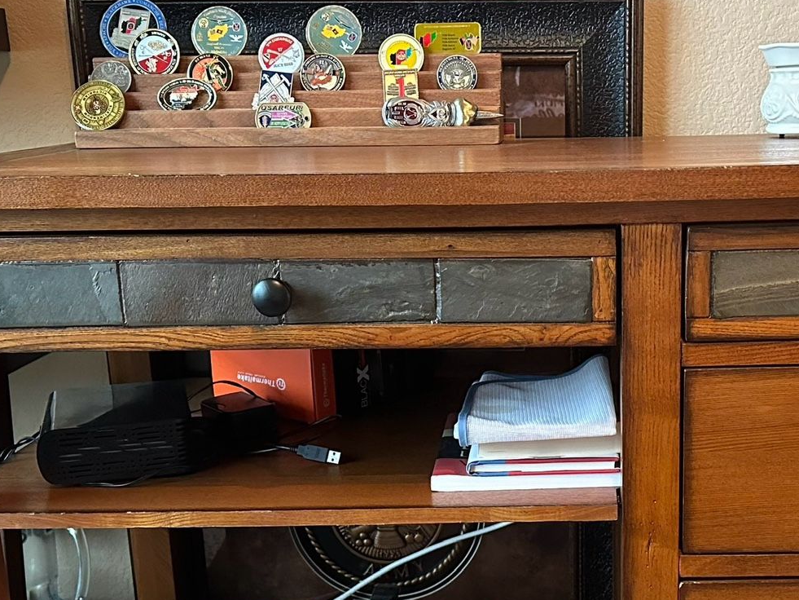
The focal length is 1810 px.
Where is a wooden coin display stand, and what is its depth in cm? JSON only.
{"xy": [327, 112], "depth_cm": 150.5}
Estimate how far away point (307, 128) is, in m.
1.50
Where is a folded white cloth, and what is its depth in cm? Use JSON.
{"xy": [539, 407], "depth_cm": 139.0}
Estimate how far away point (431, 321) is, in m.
1.25
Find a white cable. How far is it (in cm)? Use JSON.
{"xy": [388, 569], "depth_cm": 162.0}
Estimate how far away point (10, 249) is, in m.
1.24
